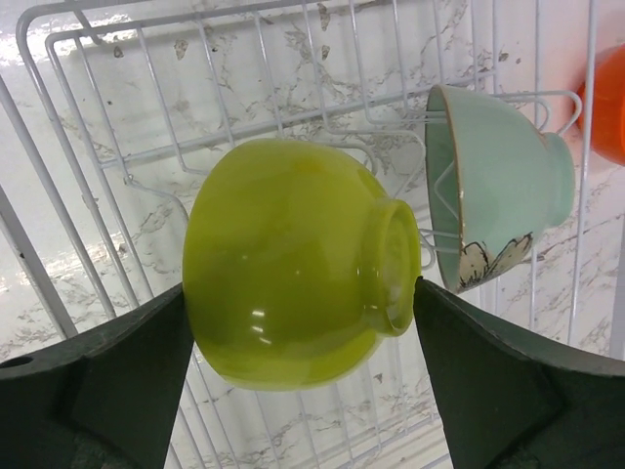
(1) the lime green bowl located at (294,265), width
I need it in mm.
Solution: 91
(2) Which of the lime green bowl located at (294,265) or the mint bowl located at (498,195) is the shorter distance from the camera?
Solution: lime green bowl
